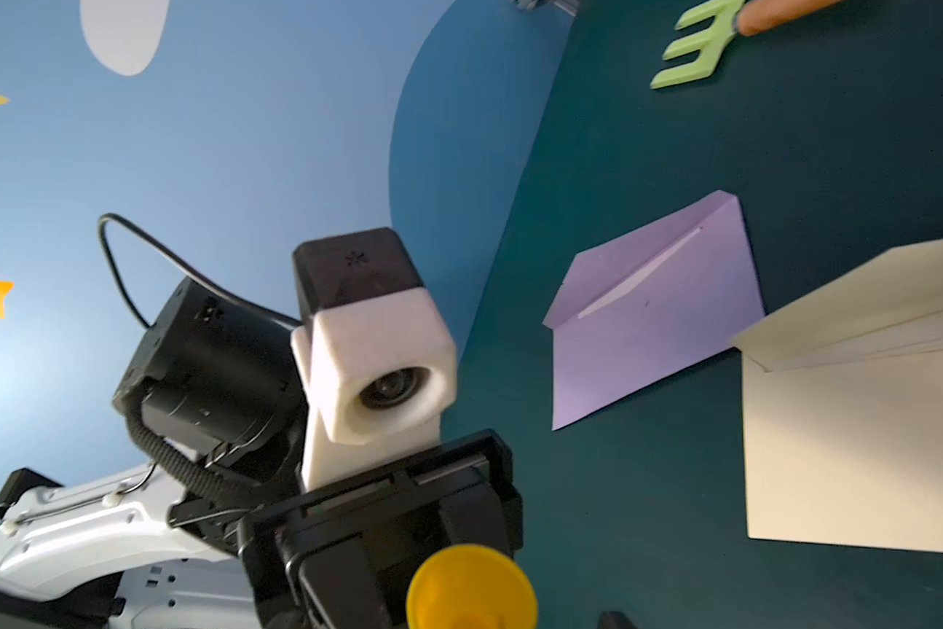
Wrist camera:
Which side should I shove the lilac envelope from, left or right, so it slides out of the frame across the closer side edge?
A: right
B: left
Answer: B
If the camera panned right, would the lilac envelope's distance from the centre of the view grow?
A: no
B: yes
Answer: A
